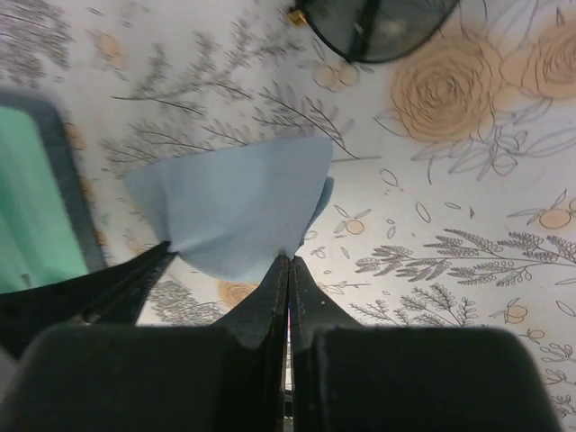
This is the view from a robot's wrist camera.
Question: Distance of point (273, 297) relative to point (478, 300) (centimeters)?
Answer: 14.5 cm

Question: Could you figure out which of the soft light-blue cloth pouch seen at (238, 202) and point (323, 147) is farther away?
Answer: the soft light-blue cloth pouch seen at (238, 202)

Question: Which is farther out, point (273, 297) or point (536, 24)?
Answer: point (536, 24)

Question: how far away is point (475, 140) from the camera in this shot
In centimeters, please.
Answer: 14.6 cm

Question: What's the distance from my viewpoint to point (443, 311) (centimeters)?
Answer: 20.2 cm

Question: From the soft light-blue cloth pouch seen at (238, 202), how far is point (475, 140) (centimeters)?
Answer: 11.9 cm

